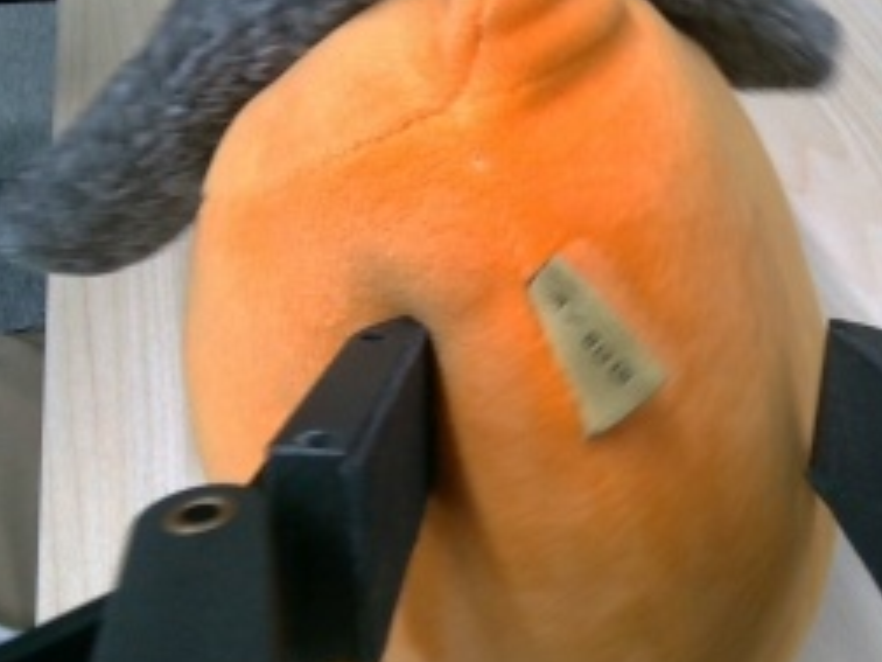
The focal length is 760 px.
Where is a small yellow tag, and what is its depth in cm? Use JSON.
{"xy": [610, 369], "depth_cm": 10.8}
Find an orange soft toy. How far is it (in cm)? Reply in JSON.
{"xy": [495, 176], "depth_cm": 10.5}
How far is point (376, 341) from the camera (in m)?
0.089
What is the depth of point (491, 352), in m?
0.090
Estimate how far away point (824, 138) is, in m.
0.264
